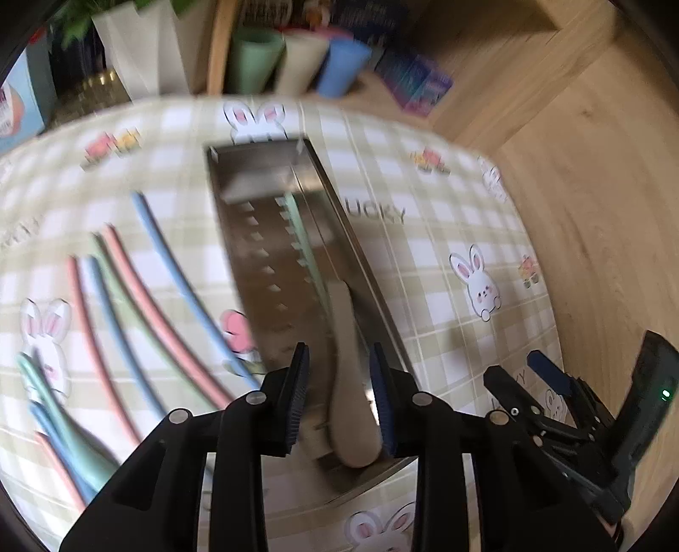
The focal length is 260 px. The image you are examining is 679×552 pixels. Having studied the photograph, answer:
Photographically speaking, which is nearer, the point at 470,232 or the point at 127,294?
the point at 127,294

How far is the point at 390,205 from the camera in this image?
280 millimetres

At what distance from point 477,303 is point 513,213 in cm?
27.1

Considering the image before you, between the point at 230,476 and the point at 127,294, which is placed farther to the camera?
the point at 127,294

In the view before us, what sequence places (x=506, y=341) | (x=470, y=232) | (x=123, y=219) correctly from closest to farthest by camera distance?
(x=123, y=219) < (x=506, y=341) < (x=470, y=232)

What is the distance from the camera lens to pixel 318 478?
0.523ft

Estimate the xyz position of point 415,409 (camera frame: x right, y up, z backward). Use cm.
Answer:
(2.4, -4.0, -7.2)

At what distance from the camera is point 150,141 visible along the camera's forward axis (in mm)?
198

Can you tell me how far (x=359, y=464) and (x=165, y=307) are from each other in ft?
0.589

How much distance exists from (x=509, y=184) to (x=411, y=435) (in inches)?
21.92

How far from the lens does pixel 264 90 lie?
0.303 meters

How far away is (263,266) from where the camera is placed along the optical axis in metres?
0.203

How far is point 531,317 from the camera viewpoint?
32.5cm

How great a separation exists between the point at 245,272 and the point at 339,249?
77 millimetres

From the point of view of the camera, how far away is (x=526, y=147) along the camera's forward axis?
0.368m

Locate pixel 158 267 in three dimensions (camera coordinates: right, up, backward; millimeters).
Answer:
(-140, 12, -170)

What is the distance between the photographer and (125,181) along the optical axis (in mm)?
177

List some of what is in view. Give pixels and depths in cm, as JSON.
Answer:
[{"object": "green utensil", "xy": [304, 238], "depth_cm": 22.0}, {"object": "beige spoon", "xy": [348, 382], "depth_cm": 18.4}, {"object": "long steel utensil tray", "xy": [255, 212], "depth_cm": 21.7}]
